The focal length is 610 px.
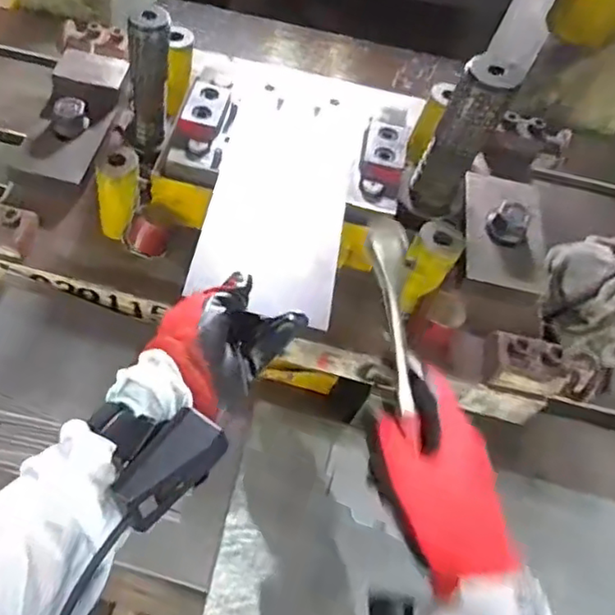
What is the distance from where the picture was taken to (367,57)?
1.418 m

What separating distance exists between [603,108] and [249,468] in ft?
2.575

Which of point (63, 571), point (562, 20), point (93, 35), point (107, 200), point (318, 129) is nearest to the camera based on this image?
point (63, 571)

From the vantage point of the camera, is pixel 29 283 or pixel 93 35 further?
pixel 93 35

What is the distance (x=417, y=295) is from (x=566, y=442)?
0.239 metres

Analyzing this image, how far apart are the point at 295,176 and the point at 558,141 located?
0.362m

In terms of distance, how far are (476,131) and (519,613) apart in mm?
378

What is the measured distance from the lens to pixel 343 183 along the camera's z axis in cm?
59.7

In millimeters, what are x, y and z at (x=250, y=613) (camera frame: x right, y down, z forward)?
(-58, 285, 580)

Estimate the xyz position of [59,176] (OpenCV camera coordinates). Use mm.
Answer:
(-271, -144, 622)

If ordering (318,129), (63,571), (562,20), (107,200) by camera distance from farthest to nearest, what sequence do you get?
(318,129) > (107,200) > (562,20) > (63,571)

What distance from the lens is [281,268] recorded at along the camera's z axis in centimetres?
52.8

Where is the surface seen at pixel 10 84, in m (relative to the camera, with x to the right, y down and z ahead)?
(-0.496, -0.372, 0.930)

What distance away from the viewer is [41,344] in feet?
1.912

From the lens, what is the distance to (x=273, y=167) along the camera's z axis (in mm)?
591

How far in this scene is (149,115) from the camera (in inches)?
23.45

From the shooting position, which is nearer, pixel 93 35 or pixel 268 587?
pixel 268 587

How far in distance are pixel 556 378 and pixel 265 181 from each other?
0.314m

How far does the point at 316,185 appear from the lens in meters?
0.592

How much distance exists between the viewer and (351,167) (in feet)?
1.988

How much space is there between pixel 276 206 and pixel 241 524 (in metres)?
0.314

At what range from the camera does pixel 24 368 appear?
1.877 ft

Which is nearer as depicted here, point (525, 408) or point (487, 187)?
point (525, 408)
